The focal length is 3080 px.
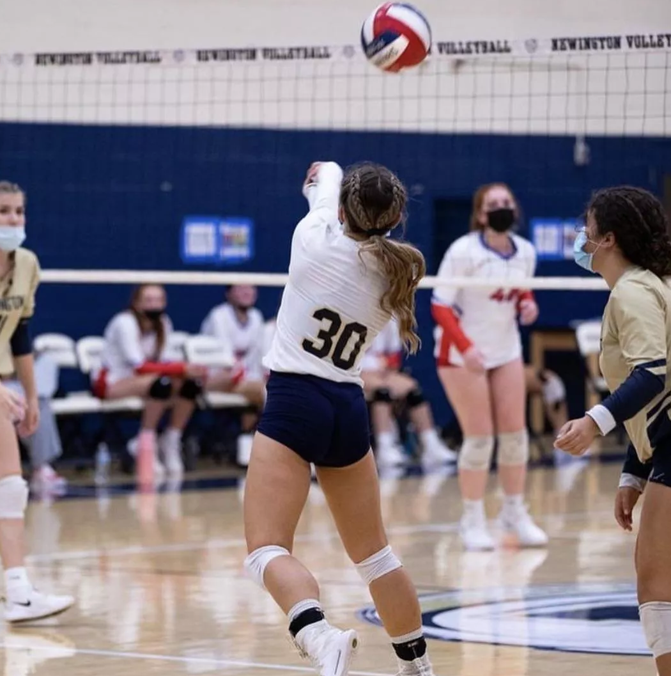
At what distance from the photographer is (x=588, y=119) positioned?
1695 centimetres

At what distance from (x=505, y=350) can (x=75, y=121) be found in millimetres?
7584

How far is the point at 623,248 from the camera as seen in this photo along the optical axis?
8073 millimetres

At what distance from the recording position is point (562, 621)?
1242 centimetres

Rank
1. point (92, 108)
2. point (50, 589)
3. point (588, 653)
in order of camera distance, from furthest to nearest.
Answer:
point (92, 108), point (50, 589), point (588, 653)

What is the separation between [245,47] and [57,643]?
548 cm

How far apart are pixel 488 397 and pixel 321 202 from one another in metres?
7.22

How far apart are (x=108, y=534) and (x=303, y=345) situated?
9.01m

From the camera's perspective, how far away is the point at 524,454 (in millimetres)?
16789

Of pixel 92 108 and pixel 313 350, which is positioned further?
pixel 92 108

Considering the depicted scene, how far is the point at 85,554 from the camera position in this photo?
16.3 m

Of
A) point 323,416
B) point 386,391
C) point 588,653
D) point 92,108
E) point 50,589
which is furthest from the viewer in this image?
point 386,391

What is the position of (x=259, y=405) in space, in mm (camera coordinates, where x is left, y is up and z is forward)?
(641, -573, 26070)

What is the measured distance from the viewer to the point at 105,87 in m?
19.8

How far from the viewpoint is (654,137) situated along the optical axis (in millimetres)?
30360

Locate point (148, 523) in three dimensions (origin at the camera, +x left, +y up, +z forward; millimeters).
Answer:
(1148, -1138, 18915)

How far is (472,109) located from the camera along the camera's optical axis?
58.2 ft

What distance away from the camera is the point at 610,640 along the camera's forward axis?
11.6m

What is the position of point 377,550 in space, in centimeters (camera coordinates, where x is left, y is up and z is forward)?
(-12, -63, 912)

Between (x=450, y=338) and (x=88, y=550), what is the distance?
228 cm

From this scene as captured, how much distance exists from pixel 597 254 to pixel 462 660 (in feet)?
9.97

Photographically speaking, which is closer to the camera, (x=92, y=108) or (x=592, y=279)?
(x=592, y=279)

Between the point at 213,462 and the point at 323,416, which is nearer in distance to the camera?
the point at 323,416
